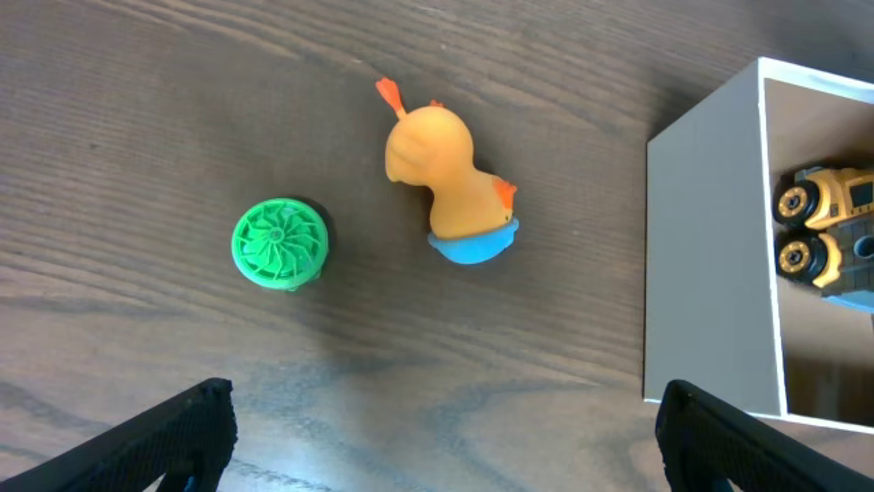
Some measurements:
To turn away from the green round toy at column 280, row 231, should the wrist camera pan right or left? right
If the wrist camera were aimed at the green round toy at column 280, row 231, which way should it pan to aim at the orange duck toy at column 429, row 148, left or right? right
